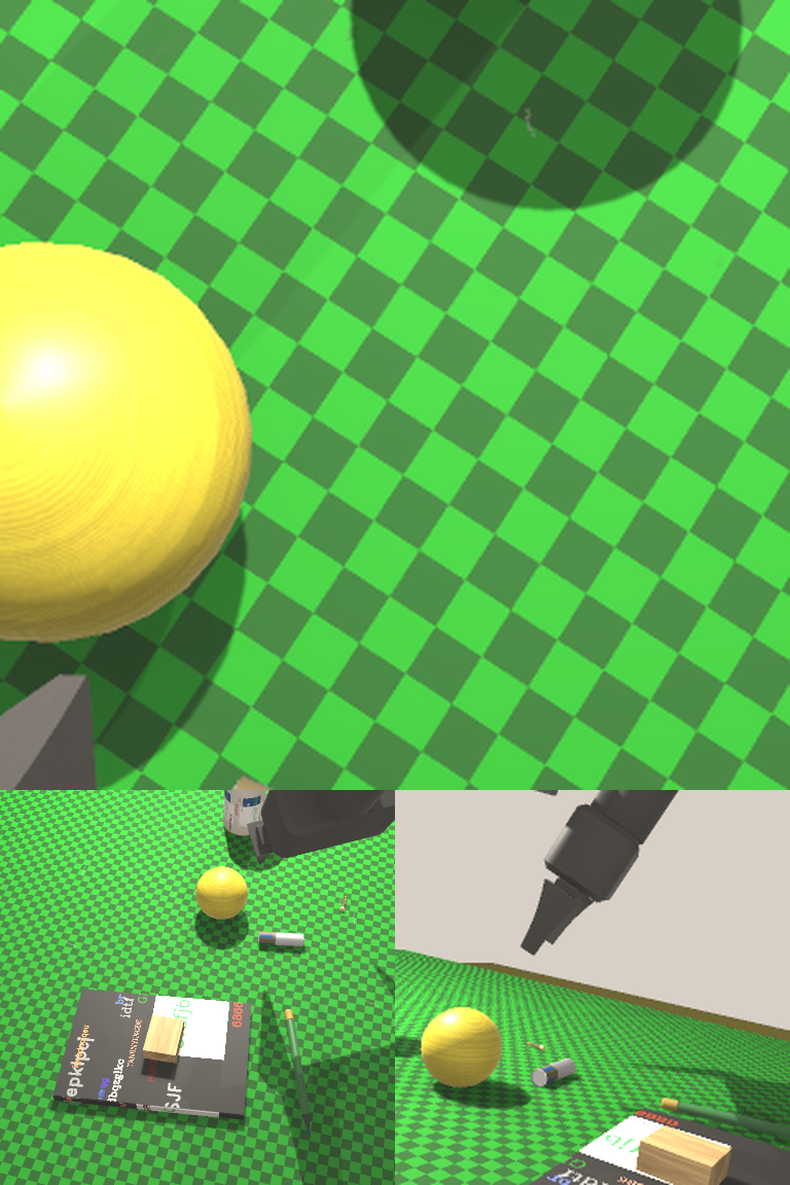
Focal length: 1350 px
between the ball at (42, 440) and the spot at (302, 554) which is further from camera

spot at (302, 554)

How far away does the spot at (709, 83) sit from the point where this was shot in mm? Number only.

244

If I'm looking through this camera, how far away is the spot at (467, 73) in mm? Number only.

245

Distance of the spot at (279, 333) from camera < 500 millimeters?

Yes

Tell me how far into the scene the spot at (235, 721) sits, measured from the camera. Use mm. Number only.

227

camera to the spot at (160, 183) distance pls
Use mm. Number only.

242

depth of the spot at (390, 631)
Use mm. Number only.

229

